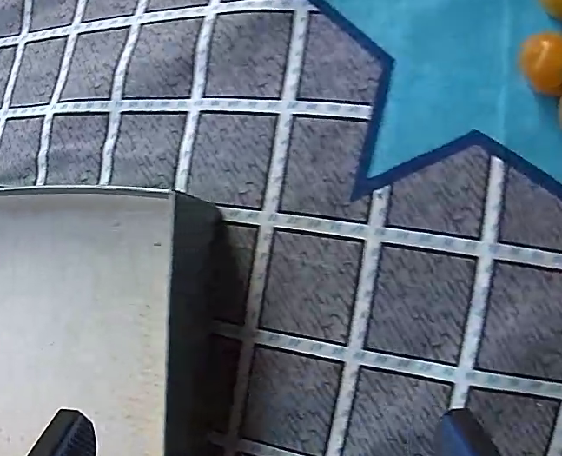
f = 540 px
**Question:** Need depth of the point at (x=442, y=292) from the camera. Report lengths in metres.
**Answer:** 0.18

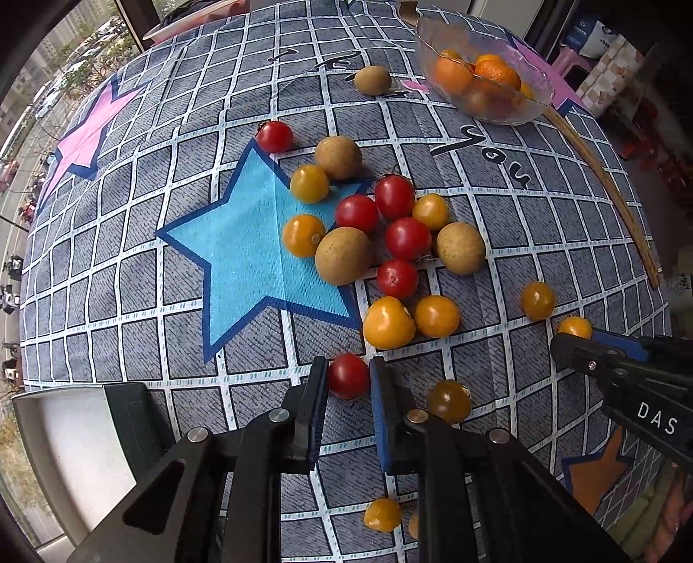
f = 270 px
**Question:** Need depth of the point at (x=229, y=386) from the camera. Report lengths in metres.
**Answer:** 0.13

